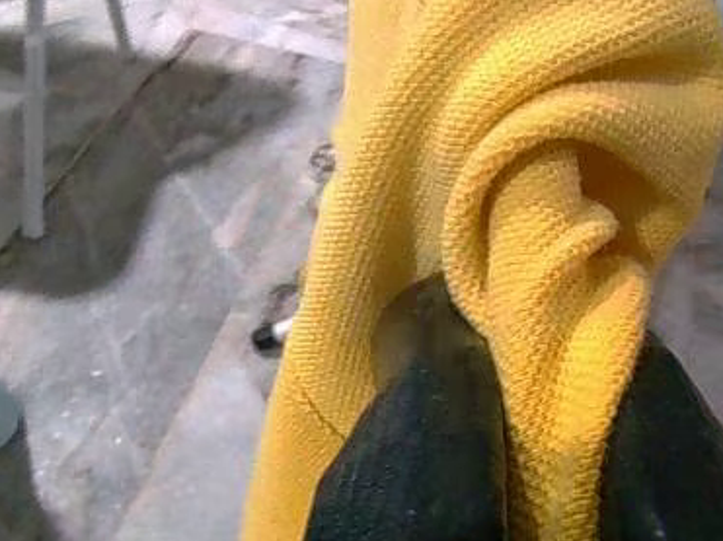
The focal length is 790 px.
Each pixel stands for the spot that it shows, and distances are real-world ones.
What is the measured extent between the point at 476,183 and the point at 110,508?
0.881 meters

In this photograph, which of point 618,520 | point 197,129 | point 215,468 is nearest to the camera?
point 618,520

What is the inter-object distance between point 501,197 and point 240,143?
1.192 meters

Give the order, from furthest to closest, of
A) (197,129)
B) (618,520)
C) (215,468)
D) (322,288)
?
(197,129)
(215,468)
(322,288)
(618,520)

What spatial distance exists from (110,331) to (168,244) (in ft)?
0.504

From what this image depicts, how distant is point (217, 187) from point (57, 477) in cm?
46.0

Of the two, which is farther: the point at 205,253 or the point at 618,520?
the point at 205,253

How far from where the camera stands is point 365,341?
0.096m

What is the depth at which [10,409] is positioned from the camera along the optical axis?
35.66 inches

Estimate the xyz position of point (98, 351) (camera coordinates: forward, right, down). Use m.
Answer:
(0.977, -0.310, 0.097)

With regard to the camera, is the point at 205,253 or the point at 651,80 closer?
the point at 651,80

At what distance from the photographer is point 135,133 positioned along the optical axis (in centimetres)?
121.7

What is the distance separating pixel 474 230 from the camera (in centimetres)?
7.6

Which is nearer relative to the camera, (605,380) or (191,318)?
(605,380)

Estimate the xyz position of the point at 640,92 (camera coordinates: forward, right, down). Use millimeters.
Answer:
(73, 27, -17)

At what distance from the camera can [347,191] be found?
0.089 meters

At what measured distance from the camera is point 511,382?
6.7cm

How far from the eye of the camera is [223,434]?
92.6 centimetres

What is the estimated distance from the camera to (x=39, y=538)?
85.4 cm

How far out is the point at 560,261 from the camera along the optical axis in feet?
0.224

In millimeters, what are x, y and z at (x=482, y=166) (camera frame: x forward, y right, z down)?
(74, 11, -10)

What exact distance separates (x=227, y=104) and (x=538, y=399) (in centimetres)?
127.2

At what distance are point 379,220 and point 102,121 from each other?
122.0cm
